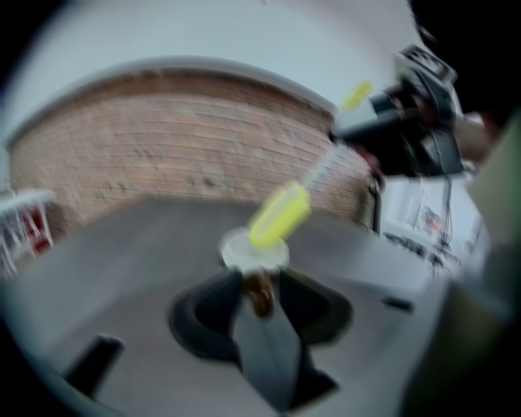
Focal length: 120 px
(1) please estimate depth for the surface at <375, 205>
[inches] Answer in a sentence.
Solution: Its depth is about 29 inches.
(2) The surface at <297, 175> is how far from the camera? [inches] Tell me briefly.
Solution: Roughly 29 inches from the viewpoint.
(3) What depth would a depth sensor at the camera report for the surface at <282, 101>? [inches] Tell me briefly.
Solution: Looks like 22 inches.
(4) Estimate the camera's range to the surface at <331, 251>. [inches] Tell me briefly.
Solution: Somewhere near 12 inches.
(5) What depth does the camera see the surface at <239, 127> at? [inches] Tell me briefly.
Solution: Somewhere near 22 inches.
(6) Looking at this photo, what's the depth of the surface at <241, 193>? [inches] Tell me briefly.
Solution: Maybe 26 inches.
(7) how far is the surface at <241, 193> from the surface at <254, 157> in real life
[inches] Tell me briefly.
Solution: Somewhere around 8 inches.
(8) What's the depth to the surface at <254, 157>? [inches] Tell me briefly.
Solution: 25 inches.
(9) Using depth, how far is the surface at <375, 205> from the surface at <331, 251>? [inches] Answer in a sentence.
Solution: It comes to 32 inches.
